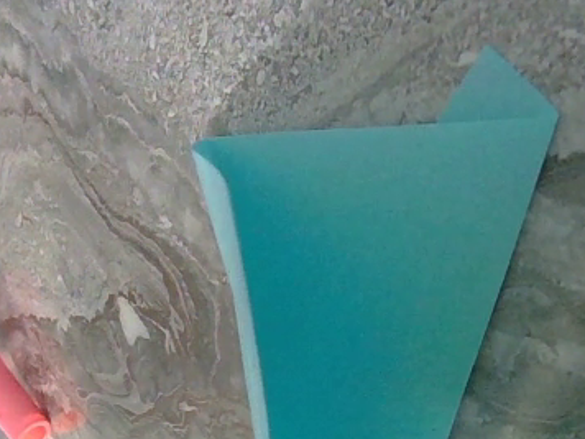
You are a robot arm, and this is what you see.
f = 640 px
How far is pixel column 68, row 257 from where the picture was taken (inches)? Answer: Maybe 10 in.
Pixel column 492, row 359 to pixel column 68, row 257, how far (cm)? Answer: approx 19 cm
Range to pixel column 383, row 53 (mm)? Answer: It's about 106 mm away.
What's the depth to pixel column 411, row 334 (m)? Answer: Its depth is about 0.11 m.
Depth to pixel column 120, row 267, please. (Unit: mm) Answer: 214 mm.
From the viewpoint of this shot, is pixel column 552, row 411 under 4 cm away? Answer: No.
